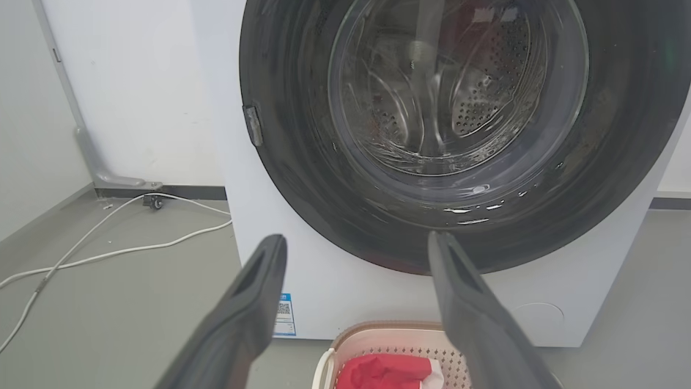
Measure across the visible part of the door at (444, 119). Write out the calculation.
Real size ≈ 48.3 cm
Edge pixels: (245, 119), (677, 119)
Apparent size = 677 − 245 = 432 px
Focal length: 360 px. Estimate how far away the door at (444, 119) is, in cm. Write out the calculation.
Distance = focal length × real size ÷ apparent size = 360 × 48.3 ÷ 432 = 40.2 cm
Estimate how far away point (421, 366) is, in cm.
53.0
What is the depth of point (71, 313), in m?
0.77
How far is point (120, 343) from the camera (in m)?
0.70
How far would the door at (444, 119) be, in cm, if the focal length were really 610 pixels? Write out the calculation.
Distance = focal length × real size ÷ apparent size = 610 × 48.3 ÷ 432 = 68.2 cm
